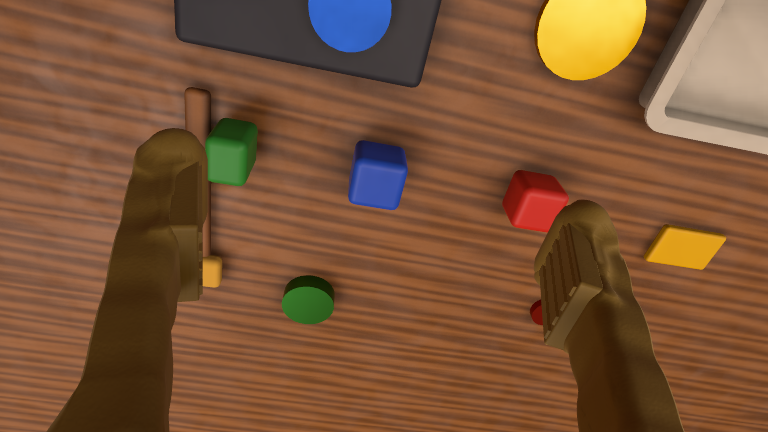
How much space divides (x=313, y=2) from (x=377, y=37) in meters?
0.058

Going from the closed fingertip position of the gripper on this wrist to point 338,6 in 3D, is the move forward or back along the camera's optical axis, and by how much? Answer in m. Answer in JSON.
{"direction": "forward", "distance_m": 0.232}

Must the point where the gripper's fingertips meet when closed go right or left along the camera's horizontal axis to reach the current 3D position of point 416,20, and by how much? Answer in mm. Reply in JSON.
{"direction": "right", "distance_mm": 27}

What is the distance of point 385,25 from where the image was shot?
1.235 feet

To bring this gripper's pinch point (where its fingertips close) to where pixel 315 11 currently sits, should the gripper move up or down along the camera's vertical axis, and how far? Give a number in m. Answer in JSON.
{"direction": "up", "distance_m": 0.164}

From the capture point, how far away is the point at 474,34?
43.1 centimetres

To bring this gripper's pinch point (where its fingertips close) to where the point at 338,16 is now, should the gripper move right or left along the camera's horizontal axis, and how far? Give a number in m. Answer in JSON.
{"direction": "left", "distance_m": 0.038}

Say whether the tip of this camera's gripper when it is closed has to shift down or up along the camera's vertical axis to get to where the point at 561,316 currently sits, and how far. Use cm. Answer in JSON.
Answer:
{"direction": "down", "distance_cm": 2.8}

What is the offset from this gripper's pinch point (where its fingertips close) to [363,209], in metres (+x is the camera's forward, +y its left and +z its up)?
(0.401, 0.025, 0.005)

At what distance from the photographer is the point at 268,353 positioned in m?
0.670

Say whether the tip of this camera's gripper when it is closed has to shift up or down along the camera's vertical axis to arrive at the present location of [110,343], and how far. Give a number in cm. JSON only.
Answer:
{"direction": "down", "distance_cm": 2.2}

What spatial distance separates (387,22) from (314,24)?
0.199 feet

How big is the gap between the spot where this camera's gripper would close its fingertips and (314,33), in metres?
0.301

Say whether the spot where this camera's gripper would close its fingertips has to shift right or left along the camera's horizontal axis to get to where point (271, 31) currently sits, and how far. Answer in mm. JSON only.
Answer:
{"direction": "left", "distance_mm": 97}

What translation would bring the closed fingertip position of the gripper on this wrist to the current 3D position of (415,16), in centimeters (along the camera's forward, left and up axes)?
(24.7, -2.6, 16.6)

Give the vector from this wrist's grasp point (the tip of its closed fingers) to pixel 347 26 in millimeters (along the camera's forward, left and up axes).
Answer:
(240, 31, 155)

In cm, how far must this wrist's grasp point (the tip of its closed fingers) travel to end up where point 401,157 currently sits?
33.4

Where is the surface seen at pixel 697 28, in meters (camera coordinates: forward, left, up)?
(0.392, -0.273, 0.163)

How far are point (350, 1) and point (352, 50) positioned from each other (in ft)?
0.126

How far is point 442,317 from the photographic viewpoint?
0.641 metres
